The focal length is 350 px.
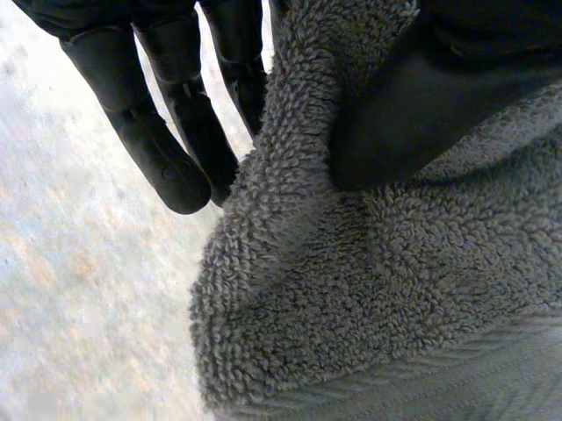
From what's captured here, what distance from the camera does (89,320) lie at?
0.569m

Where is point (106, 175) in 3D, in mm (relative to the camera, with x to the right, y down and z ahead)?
(-311, -67, 610)

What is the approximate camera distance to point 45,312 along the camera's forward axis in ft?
1.815

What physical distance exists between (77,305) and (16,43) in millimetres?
468

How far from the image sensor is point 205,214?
0.651 metres

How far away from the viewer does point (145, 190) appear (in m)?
0.624

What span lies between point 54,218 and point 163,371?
320mm

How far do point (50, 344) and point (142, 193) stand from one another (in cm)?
28.4

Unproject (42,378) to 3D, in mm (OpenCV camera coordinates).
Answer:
(-378, 261, 539)

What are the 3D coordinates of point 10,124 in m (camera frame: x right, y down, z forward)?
(-0.458, -0.150, 0.578)

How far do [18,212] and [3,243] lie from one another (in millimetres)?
53

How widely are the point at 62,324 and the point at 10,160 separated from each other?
287mm

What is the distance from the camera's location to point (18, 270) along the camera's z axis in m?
0.552

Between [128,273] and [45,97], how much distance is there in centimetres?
34.1

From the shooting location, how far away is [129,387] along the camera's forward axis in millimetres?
571

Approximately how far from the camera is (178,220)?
25.00 inches

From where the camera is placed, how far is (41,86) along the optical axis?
59.9 cm

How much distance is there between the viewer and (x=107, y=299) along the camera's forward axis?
582 millimetres
